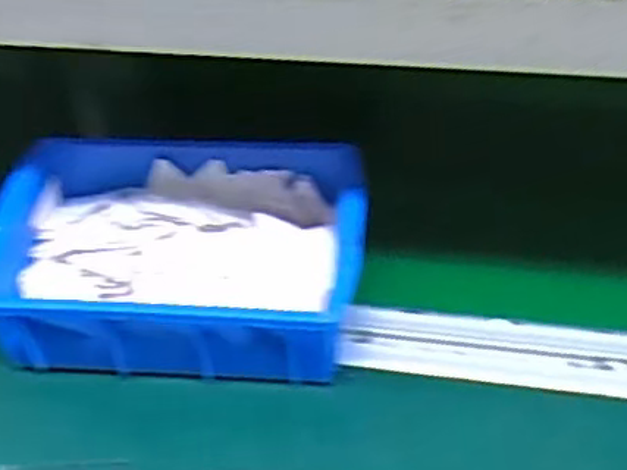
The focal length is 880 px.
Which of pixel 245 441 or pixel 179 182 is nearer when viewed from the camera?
pixel 245 441

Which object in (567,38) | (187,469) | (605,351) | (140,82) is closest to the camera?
(187,469)

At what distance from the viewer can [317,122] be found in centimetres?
108.8

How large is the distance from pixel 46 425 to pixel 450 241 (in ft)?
2.052

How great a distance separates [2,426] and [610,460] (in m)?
0.318

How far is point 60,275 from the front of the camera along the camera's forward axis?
0.484 metres

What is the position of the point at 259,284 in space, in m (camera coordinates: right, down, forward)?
(-0.029, 0.026, 0.470)

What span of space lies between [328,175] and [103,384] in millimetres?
177

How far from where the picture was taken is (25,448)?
46.1 cm

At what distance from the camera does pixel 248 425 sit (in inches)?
18.07

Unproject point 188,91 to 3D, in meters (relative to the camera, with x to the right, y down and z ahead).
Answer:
(-0.139, -0.160, 0.976)

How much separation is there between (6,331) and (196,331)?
4.13 inches

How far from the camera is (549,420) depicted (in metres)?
0.454

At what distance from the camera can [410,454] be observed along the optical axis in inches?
17.45

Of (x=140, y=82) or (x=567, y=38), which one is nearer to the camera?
(x=567, y=38)

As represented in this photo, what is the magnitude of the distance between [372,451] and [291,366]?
59 mm

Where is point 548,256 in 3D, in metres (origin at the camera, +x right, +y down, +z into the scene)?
(0.254, 0.023, 0.957)

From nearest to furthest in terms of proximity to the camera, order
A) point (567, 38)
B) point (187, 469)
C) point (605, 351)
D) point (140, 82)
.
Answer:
point (187, 469) → point (605, 351) → point (567, 38) → point (140, 82)

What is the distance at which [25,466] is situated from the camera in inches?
17.72

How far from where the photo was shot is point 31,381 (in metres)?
0.499

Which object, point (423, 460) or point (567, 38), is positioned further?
point (567, 38)

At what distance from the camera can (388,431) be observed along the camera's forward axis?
452 millimetres

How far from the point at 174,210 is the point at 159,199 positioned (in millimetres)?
19
